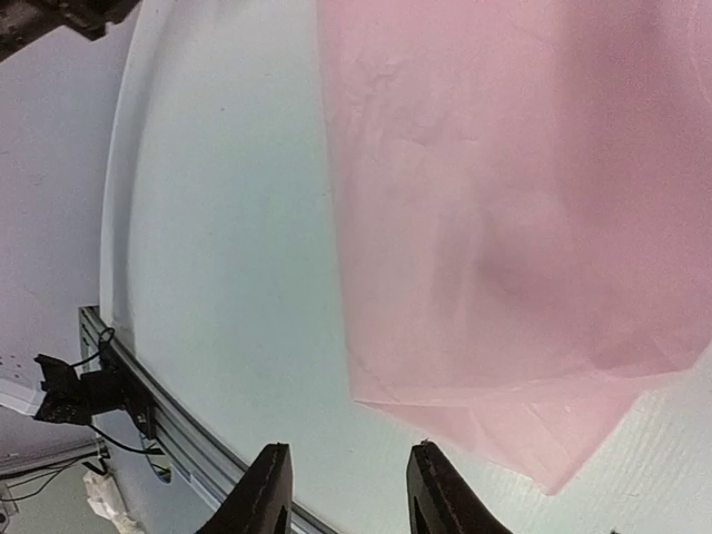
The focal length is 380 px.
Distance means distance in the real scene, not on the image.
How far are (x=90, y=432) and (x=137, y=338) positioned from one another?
0.36 meters

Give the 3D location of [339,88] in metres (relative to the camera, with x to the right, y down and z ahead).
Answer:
(-0.006, -0.123, 0.243)

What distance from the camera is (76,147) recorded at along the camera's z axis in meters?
0.50

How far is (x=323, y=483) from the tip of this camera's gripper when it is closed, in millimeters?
219

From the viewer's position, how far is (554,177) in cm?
16.8

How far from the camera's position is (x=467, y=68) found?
0.621 feet

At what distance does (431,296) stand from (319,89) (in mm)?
163

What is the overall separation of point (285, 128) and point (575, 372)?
0.25m

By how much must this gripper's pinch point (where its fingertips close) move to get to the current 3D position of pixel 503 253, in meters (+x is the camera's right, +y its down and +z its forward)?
(0.078, -0.059, 0.093)

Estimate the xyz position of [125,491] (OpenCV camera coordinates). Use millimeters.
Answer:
(-461, 463, 609)

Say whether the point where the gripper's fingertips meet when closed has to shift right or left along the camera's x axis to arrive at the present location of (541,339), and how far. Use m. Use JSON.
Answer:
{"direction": "right", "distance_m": 0.096}

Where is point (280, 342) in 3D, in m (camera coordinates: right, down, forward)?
(-0.052, 0.058, 0.290)

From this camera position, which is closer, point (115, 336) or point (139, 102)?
point (139, 102)

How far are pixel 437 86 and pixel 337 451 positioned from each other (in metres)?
0.26

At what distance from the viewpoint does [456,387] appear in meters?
0.21

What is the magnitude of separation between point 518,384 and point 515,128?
0.13 meters

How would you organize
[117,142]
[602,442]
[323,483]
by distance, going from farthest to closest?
1. [117,142]
2. [323,483]
3. [602,442]

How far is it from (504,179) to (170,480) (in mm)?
532

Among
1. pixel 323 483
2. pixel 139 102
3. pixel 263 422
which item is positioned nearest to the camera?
pixel 323 483

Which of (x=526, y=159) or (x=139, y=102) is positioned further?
(x=139, y=102)

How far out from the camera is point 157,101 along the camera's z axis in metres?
0.41

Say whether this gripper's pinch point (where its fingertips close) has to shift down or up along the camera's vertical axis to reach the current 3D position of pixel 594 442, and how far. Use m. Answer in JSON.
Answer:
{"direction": "down", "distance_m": 0.040}

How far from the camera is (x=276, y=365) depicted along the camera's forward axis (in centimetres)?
29.6

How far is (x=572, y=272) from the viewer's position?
16.6cm

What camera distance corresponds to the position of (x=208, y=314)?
0.35m

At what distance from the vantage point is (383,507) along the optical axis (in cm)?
24.1
